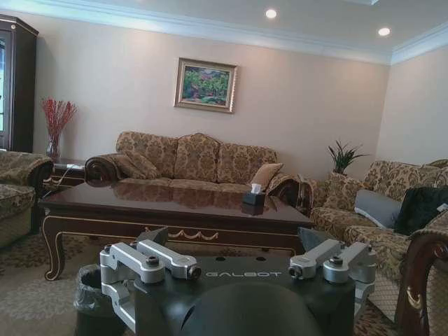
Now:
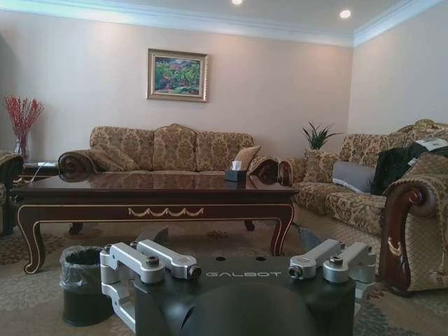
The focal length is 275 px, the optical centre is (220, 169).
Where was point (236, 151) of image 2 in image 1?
[258, 165]
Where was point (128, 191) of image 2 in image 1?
[146, 211]
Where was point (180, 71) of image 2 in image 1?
[209, 81]
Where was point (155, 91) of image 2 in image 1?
[182, 99]
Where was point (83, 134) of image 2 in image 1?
[110, 136]
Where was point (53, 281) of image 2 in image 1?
[69, 291]
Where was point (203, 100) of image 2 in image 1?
[229, 111]
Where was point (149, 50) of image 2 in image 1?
[180, 59]
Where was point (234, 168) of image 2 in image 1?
[253, 190]
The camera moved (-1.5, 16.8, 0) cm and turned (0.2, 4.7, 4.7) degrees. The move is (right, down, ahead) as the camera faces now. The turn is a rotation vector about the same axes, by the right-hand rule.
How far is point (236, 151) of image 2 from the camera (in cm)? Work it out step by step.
Same point in image 1: (258, 165)
Lens distortion: small
Without the rotation = (258, 165) rotated by (-0.2, -4.7, -4.7) degrees = (235, 164)
Shift in y = 164 − 151 = 13 px
Pixels from centre = 164 − 169 = -5 px
Depth = (focal length × move down − pixels from centre × move ahead) / shift = (275 × 16.8 − (-5) × 0) / 13 = (4620 − 0) / 13 = 4620 / 13 = 355.4 cm
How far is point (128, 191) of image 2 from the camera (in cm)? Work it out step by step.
Same point in image 1: (146, 211)
Lens distortion: small
Without the rotation = (146, 211) rotated by (-0.2, -4.7, -4.7) degrees = (125, 220)
Shift in y = 220 − 191 = 29 px
Pixels from centre = 220 − 169 = 51 px
Depth = (focal length × move down − pixels from centre × move ahead) / shift = (275 × 16.8 − 51 × 0) / 29 = (4620 − 0) / 29 = 4620 / 29 = 159.3 cm
